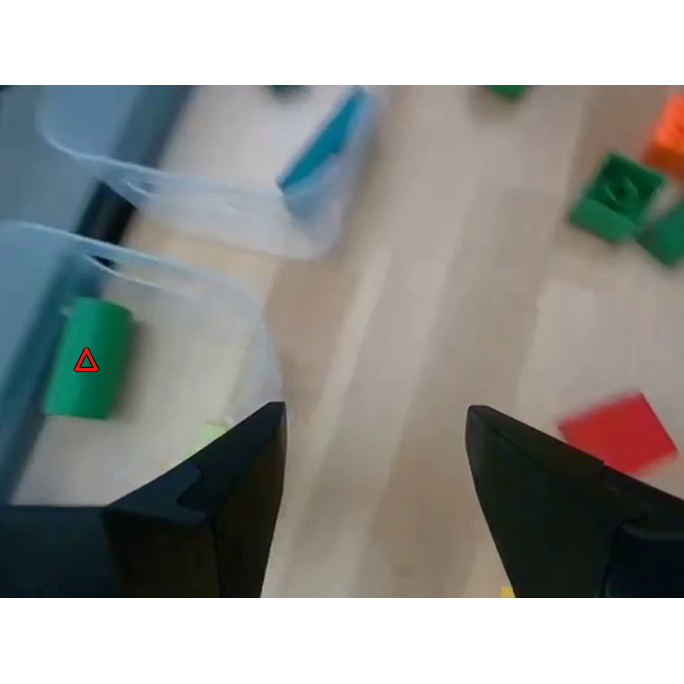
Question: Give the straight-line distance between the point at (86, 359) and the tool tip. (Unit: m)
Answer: Approx. 0.183 meters.

